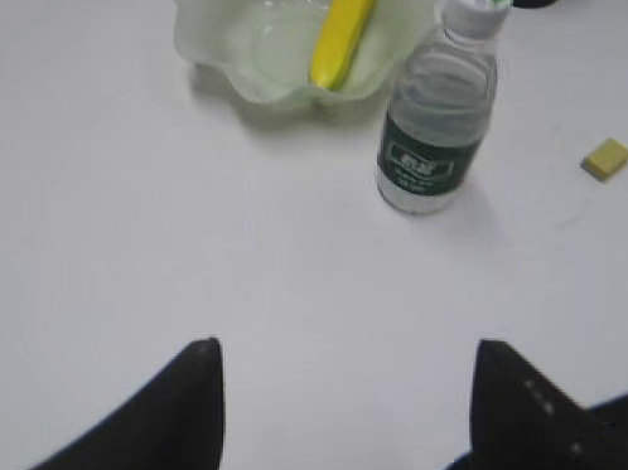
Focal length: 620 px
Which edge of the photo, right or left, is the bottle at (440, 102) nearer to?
right
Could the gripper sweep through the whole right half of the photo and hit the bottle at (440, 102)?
yes
